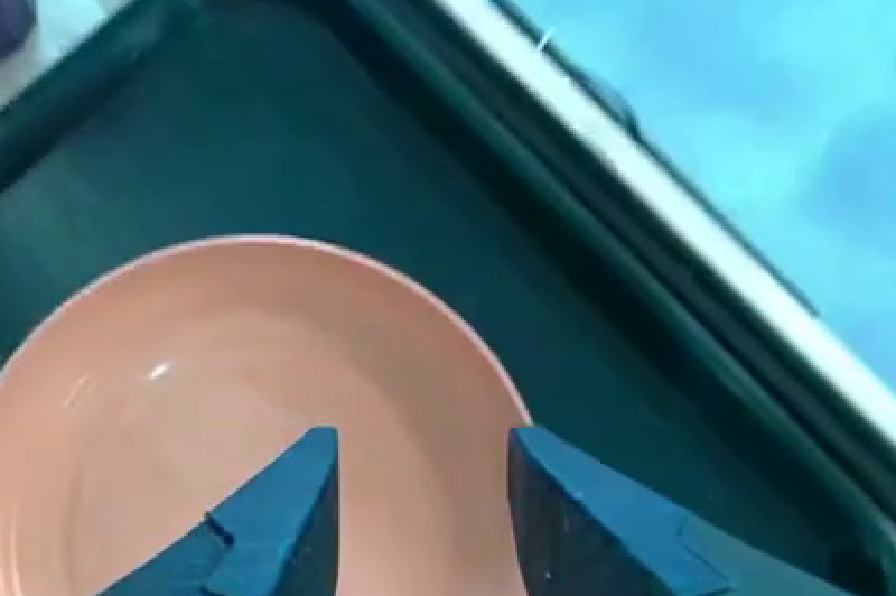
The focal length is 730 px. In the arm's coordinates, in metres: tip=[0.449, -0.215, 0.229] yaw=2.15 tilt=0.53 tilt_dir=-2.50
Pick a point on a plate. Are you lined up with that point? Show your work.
Plate: at (193, 420)
Going straight down, the gripper lands at: (404, 458)
Offset right in the image ≈ -0.095 m
Offset up in the image ≈ 0.017 m
Image right, in the arm's axes = (cos(yaw), sin(yaw)) = (cos(2.15), sin(2.15)) = (-0.547, 0.837)
Image up, in the arm's axes = (-sin(yaw), cos(yaw)) = (-0.837, -0.547)
Move = offset right · image right + offset up · image up = -0.095 · (-0.547, 0.837) + 0.017 · (-0.837, -0.547) = (0.038, -0.089) m
Goal = tip + move = (0.449, -0.215) + (0.038, -0.089) = (0.487, -0.304) m
Length of the move = √(0.038² + (-0.089)²) = 0.097 m
Lined up (within 0.02 m)? 0.097 ≥ 0.02, so no
